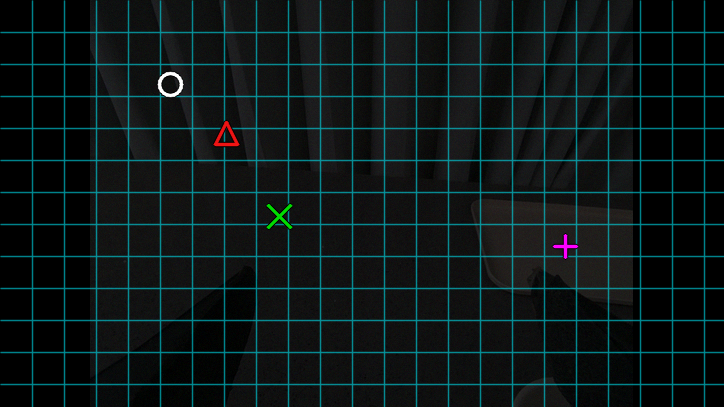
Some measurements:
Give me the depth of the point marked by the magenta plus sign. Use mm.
504
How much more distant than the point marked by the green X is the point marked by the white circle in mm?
107
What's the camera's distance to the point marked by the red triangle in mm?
727
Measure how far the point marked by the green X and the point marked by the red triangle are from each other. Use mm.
281
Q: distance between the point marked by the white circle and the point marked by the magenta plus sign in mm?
777
